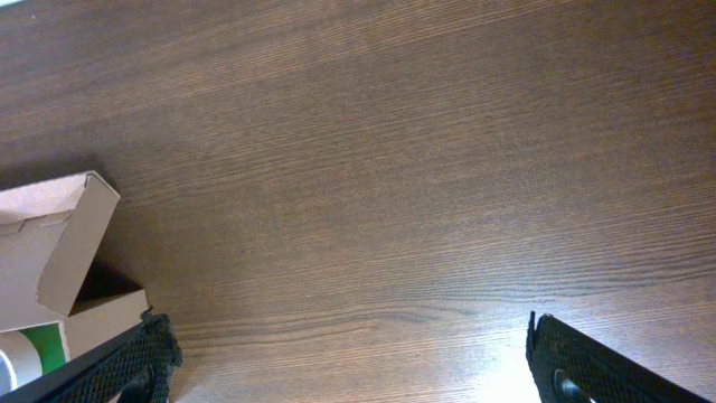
Is the box @ (56,212) sitting left or right of the fingertips?
My answer: left.
How far does the hand need to go straight ahead to be even with the box @ (56,212)? No need to be exact.
Estimated 11 inches.
